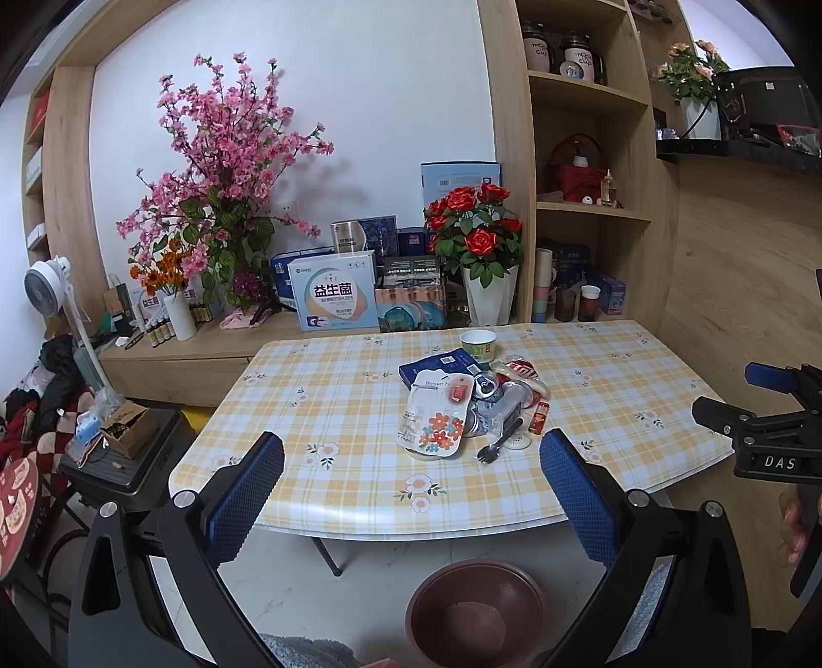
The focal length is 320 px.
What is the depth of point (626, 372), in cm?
62.6
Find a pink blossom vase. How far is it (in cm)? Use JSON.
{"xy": [221, 170], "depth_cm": 80.4}
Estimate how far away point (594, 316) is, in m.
0.914
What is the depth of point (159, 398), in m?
1.092
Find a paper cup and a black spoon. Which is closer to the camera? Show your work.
Paper cup: at (479, 343), depth ~ 68.5 cm
Black spoon: at (496, 445), depth ~ 48.0 cm
Comparison: 48.0 < 68.5
Answer: black spoon
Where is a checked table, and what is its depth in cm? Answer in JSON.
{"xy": [334, 391], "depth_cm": 67.3}
